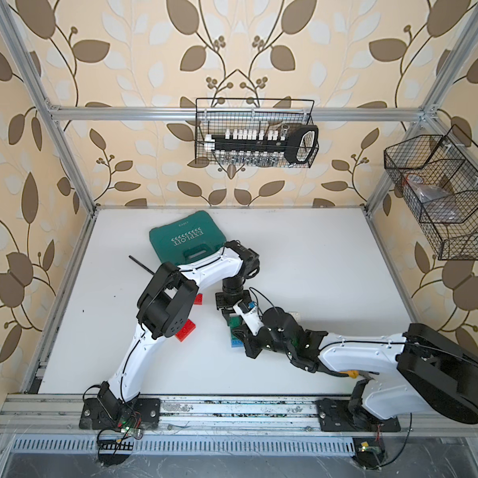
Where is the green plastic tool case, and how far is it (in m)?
(190, 238), 1.065 m
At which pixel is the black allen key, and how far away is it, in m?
(150, 271), 1.035 m
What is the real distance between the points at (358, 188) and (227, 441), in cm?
100.7
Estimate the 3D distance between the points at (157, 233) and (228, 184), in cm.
34.6
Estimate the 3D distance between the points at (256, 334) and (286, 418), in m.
0.236
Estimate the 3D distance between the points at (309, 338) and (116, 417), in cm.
46.9
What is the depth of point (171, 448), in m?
0.713
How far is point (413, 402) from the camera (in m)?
0.520
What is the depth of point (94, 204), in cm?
126.5
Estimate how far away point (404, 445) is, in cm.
70.8
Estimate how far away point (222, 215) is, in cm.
123.2
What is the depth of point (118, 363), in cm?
63.3
